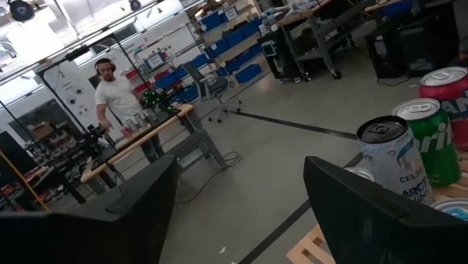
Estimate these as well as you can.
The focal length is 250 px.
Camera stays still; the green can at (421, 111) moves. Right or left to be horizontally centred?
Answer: Left.
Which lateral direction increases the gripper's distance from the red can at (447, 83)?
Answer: Left.
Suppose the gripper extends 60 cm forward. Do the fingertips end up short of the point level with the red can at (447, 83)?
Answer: No.
